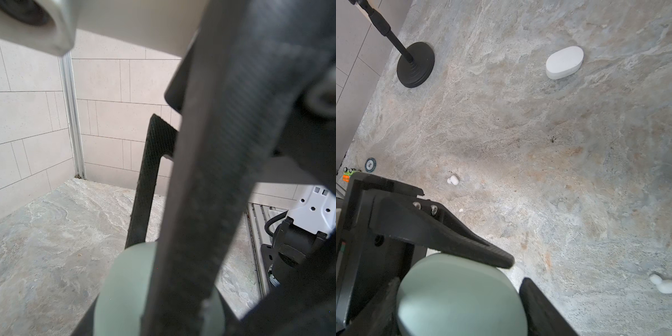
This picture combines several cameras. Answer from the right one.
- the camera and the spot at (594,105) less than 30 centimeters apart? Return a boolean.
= False
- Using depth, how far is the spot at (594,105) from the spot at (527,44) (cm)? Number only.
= 18.4
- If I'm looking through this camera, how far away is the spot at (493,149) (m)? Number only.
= 0.404
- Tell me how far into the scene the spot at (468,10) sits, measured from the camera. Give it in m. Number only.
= 0.487
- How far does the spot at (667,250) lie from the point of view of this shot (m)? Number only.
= 0.327
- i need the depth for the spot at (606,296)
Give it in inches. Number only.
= 12.8
